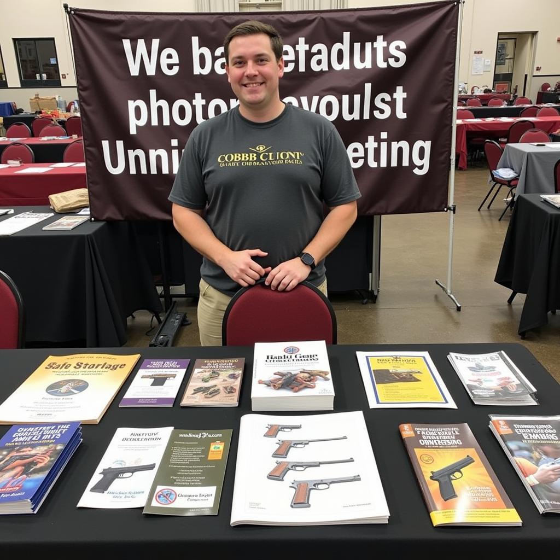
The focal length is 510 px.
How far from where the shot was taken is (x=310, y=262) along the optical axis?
168cm

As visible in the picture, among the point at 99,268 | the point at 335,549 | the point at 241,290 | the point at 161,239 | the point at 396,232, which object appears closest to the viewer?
the point at 335,549

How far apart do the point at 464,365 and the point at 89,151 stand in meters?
2.53

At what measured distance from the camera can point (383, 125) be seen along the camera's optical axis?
10.0 ft

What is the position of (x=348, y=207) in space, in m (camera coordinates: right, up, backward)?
(0.24, 0.25, -1.77)

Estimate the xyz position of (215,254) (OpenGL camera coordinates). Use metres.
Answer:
(-0.22, 0.09, -1.70)

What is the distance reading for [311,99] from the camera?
3018 mm

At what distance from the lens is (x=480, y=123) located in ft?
25.9

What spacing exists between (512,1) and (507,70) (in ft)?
7.32

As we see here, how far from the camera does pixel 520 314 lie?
132 inches

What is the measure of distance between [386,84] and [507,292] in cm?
178

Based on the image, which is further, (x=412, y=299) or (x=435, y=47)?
(x=412, y=299)

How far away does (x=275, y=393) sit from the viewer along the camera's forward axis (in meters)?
1.14

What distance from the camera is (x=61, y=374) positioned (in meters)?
1.31

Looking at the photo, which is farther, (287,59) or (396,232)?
(396,232)

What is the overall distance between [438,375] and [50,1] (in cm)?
1382

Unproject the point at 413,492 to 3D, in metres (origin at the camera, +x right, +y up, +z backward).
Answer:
(0.23, -0.37, -0.88)

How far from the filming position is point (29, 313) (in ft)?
9.25

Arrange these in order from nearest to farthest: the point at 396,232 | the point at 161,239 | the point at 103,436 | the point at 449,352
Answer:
1. the point at 103,436
2. the point at 449,352
3. the point at 161,239
4. the point at 396,232

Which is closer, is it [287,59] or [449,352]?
[449,352]

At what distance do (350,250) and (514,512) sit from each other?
9.23 feet

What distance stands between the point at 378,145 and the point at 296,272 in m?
1.75

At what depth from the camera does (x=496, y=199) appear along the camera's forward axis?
6539mm
